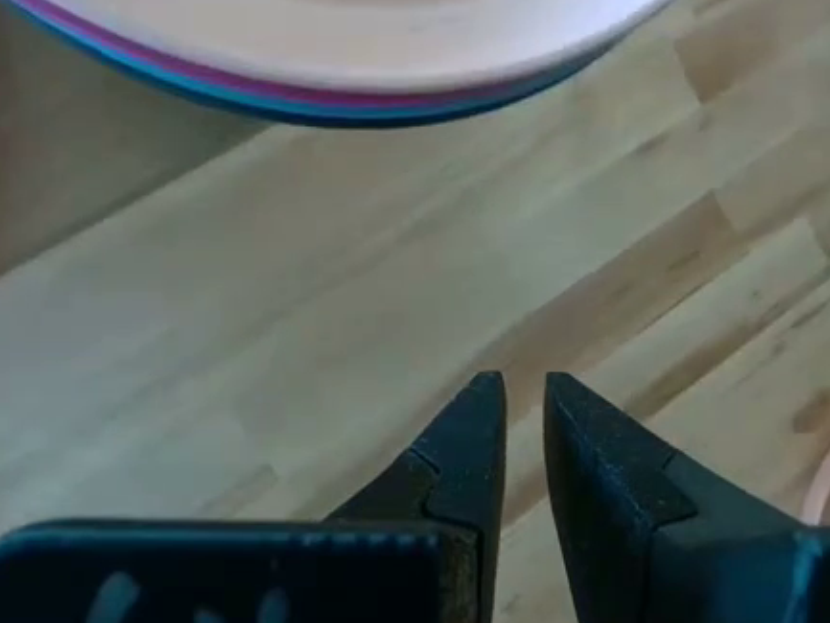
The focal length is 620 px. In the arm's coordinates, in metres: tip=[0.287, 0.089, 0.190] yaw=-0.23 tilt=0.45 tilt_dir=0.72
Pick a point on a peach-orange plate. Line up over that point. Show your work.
Peach-orange plate: pixel (378, 18)
Where the gripper would land: (383, 338)
Error right in the image ≈ -0.025 m
Error up in the image ≈ 0.071 m
Image right, in the arm's axes = (cos(yaw), sin(yaw)) = (cos(-0.23), sin(-0.23)) = (0.974, -0.228)
Image up, in the arm's axes = (-sin(yaw), cos(yaw)) = (0.228, 0.974)
Move = error right · image right + error up · image up = -0.025 · (0.974, -0.228) + 0.071 · (0.228, 0.974) = (-0.008, 0.075) m
Goal = tip + move = (0.287, 0.089) + (-0.008, 0.075) = (0.279, 0.164) m
Length of the move = √((-0.008)² + 0.075²) = 0.075 m
Already lined up (within 0.02 m)? 0.075 ≥ 0.02, so no
